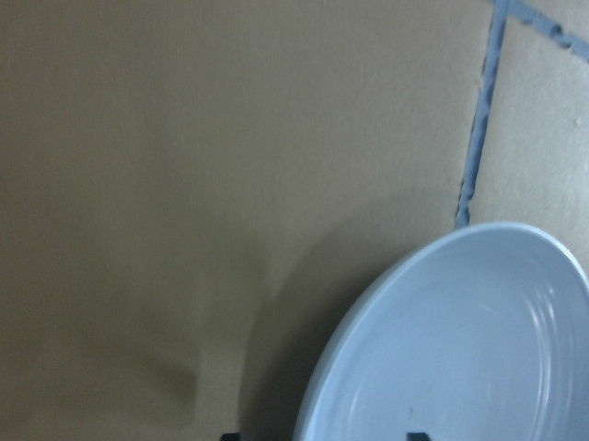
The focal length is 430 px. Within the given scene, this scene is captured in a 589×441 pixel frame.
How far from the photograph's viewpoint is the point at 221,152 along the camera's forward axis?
16.2 centimetres

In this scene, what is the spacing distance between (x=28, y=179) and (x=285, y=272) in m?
0.10

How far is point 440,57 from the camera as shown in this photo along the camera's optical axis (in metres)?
0.20

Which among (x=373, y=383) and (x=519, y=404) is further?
(x=519, y=404)

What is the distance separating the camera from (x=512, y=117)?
0.759 feet

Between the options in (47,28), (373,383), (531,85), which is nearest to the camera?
(47,28)

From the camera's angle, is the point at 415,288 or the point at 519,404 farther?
the point at 519,404

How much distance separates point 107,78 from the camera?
0.468 ft

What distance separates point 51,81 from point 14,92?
0.036 ft

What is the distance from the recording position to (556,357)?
25.1cm

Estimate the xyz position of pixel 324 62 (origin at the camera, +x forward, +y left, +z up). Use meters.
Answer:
(0.178, -0.012, 0.067)

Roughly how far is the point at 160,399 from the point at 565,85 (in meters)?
0.27

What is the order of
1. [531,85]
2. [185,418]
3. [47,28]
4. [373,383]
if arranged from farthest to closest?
[531,85] → [373,383] → [185,418] → [47,28]

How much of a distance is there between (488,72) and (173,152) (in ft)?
0.55

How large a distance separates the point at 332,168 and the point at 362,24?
6.4 centimetres

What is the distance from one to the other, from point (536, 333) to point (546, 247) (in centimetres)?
6.1

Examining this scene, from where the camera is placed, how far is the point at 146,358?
0.16m

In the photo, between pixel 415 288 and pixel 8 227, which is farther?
pixel 415 288

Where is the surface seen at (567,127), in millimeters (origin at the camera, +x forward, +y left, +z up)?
(254, -162, 57)

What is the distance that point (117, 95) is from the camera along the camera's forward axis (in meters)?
0.14

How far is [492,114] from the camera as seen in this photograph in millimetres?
225

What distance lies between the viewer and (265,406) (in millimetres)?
179

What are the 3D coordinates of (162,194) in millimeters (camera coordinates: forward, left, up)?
(154, 48, 10)
